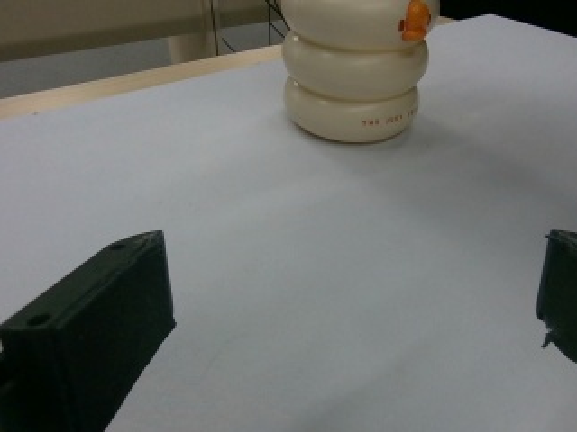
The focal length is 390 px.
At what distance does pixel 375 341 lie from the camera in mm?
165

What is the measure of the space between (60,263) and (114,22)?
60.02 inches

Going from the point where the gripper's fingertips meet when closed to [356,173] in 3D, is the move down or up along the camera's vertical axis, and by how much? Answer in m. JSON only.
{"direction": "up", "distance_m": 0.036}

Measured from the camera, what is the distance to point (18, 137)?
0.968 feet

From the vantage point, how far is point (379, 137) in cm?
27.2

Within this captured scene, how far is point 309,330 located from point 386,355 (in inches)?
1.36

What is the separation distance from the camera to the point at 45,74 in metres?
1.727

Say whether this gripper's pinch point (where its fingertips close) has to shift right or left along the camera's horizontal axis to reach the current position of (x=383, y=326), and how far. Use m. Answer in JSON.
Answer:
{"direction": "right", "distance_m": 0.023}

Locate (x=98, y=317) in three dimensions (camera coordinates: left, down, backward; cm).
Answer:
(3.2, 1.7, -6.9)

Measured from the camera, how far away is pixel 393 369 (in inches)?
6.10

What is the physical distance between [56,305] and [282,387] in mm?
106

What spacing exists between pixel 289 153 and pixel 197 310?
136 millimetres

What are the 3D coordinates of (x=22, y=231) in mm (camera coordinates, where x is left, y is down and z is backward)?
(141, 8, -221)

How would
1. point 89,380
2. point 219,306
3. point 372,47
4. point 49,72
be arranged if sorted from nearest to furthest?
1. point 89,380
2. point 219,306
3. point 372,47
4. point 49,72

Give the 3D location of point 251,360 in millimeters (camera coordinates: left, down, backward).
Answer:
(15, 59, -160)

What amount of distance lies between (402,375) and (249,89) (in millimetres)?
286

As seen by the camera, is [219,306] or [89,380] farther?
[219,306]

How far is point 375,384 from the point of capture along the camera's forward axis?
15.1 centimetres

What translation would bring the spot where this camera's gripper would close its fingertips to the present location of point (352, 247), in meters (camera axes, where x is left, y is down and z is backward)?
(-0.015, 0.009, -0.095)

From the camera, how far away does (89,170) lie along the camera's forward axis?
0.263 metres

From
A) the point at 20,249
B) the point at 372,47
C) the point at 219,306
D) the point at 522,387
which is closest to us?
the point at 522,387

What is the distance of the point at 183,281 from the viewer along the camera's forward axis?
0.631ft

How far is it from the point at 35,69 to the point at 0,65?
16.9 cm

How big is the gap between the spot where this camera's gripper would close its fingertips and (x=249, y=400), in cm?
7.9

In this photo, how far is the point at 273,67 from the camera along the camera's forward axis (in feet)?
1.321

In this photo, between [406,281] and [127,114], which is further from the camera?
[127,114]

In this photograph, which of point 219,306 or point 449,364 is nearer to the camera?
point 449,364
